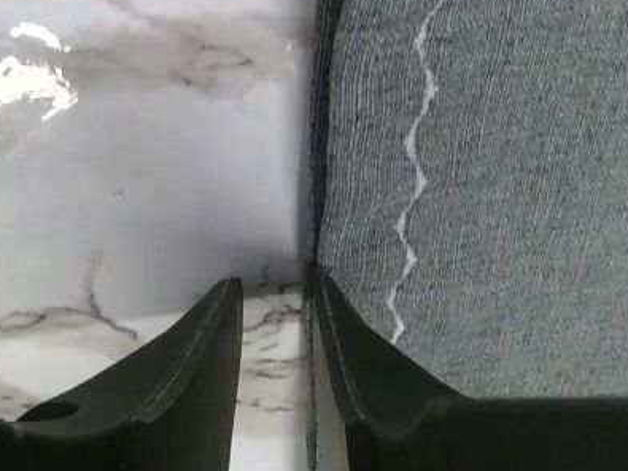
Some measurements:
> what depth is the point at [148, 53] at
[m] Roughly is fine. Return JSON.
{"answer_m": 0.12}
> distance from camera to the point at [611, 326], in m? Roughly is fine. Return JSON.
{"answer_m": 0.19}
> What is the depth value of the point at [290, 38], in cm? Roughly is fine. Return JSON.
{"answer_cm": 12}
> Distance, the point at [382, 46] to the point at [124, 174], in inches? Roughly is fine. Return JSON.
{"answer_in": 2}
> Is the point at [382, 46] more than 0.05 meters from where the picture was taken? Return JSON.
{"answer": true}
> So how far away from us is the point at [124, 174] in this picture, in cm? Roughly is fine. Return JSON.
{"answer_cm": 13}
